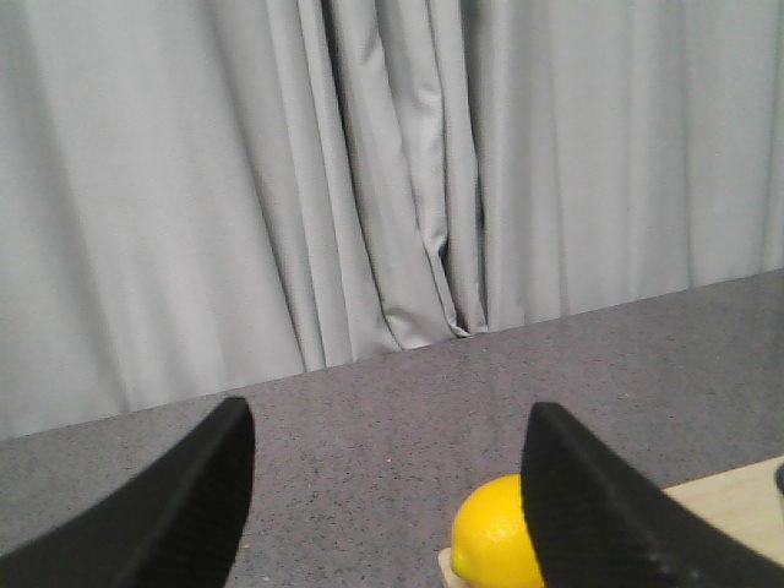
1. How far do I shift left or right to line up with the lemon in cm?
right by 6.1
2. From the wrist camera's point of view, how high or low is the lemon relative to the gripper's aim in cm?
down by 20.6
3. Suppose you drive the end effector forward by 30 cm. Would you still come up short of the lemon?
No
